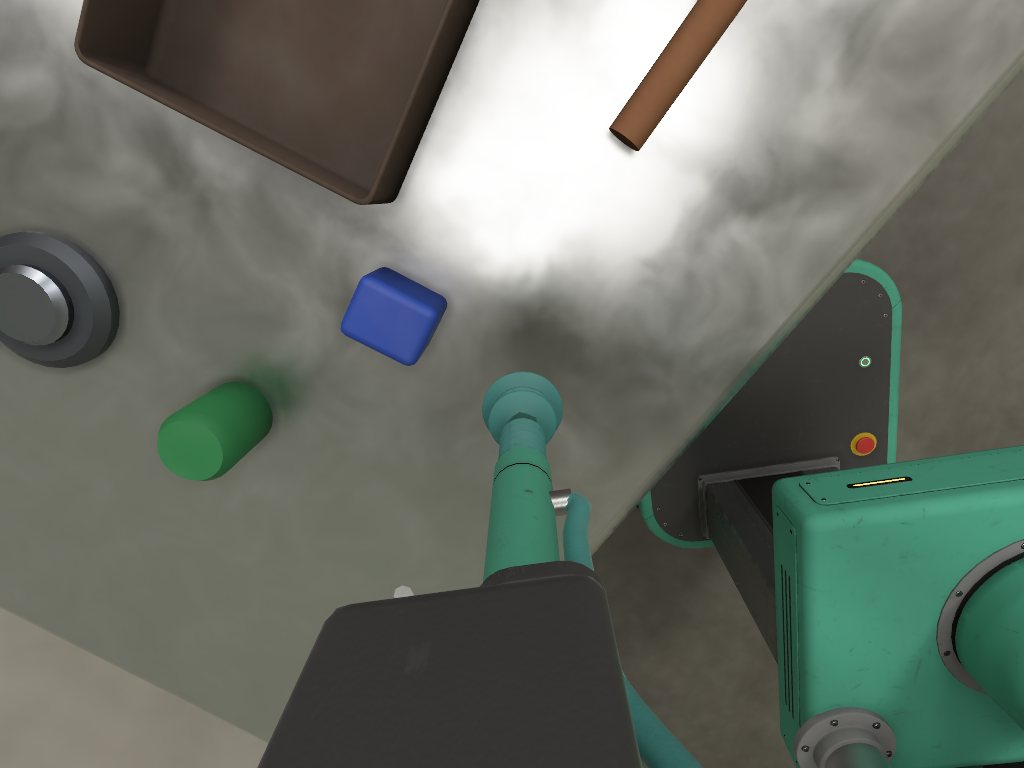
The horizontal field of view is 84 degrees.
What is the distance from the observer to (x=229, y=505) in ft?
1.403

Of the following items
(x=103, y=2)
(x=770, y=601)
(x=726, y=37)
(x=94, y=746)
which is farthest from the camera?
(x=94, y=746)

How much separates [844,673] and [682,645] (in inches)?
46.00

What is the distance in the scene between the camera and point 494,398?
227mm

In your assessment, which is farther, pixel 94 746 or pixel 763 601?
pixel 94 746

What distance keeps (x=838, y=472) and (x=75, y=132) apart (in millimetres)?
634

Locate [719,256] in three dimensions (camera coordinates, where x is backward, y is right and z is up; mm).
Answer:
(-361, 132, 81)

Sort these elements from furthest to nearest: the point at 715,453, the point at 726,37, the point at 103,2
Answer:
1. the point at 715,453
2. the point at 726,37
3. the point at 103,2

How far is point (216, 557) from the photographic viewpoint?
1.453 feet

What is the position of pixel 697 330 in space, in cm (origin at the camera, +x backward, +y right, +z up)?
(-37.6, 12.3, 3.5)

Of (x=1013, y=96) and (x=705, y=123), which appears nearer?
(x=705, y=123)

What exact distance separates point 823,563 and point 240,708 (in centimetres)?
51.1

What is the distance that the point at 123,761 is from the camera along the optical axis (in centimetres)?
120.6

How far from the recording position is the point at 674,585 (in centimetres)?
150.1

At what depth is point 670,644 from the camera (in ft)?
5.127

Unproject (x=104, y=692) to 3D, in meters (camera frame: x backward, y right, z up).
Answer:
(-1.288, -0.924, -0.700)

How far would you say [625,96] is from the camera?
13.11 inches

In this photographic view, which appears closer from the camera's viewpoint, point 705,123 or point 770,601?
point 705,123

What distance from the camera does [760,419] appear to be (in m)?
1.069

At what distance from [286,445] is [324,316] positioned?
0.102 meters

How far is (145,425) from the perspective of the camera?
0.408m

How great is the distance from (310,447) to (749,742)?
181.9 centimetres

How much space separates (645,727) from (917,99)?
39.1 centimetres
